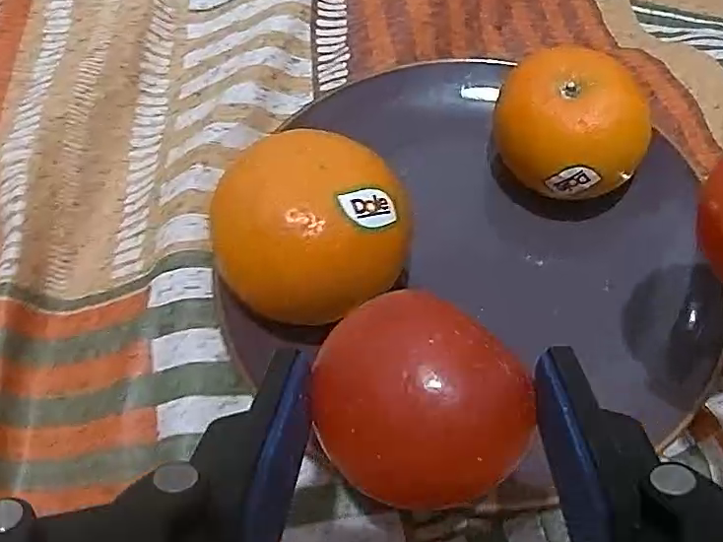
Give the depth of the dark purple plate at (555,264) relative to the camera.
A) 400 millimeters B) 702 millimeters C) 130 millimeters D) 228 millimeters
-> D
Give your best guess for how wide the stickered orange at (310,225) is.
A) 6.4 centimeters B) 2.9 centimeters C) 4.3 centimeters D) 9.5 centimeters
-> A
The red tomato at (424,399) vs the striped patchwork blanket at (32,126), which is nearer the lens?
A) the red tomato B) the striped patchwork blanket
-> A
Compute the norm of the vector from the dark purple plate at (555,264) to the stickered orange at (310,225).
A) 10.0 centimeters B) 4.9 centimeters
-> A
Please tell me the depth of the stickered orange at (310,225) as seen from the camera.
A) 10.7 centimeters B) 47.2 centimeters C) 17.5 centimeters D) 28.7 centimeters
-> C
